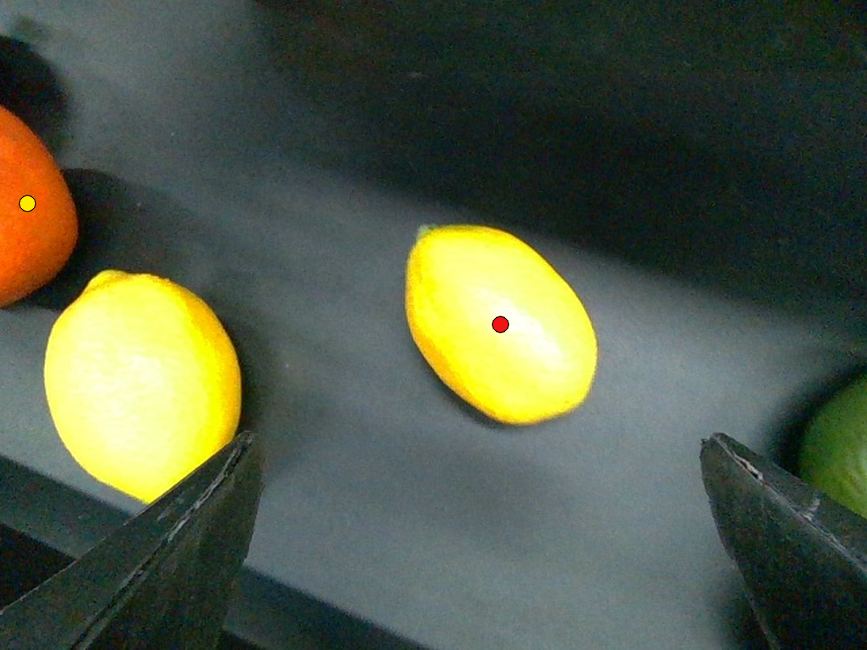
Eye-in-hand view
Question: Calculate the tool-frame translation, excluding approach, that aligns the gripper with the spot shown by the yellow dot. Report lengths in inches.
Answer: left: 6.9 inches, up: 0.2 inches

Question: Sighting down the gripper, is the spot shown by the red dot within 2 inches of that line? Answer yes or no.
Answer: yes

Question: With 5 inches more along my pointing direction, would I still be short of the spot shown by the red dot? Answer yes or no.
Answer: no

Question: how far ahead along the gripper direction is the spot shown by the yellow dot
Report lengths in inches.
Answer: 5.6 inches

